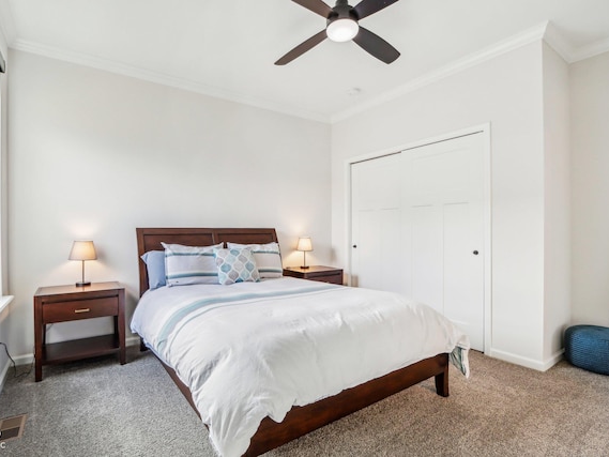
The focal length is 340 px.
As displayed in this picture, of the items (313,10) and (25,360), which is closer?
(313,10)

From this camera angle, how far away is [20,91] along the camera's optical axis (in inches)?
115

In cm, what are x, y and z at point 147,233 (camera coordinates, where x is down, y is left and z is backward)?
(5, 160, -340)

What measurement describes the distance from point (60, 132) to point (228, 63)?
1.69 metres

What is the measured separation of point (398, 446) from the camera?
1.81 m

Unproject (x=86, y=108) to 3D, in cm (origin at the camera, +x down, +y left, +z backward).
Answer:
(-114, 208, -318)

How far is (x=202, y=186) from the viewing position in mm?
3839

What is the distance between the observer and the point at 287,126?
14.9ft

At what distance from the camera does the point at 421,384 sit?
254 centimetres

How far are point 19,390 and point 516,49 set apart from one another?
188 inches

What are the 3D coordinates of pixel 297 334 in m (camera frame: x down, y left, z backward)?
(0.54, 0.04, -1.72)

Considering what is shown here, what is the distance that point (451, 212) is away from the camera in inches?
139

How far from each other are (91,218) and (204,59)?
1883 millimetres

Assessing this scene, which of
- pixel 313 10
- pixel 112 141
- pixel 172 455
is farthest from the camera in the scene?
pixel 112 141

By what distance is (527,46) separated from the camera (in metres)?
2.92

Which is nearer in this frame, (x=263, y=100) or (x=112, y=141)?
(x=112, y=141)

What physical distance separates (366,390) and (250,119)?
3393 mm

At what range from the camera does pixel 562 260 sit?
309 centimetres

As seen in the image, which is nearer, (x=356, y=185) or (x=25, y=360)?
(x=25, y=360)

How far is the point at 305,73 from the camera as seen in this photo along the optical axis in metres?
3.58

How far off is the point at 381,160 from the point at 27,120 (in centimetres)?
368

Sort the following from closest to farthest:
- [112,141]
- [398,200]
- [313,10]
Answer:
1. [313,10]
2. [112,141]
3. [398,200]

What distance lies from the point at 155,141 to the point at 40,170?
1.05 meters
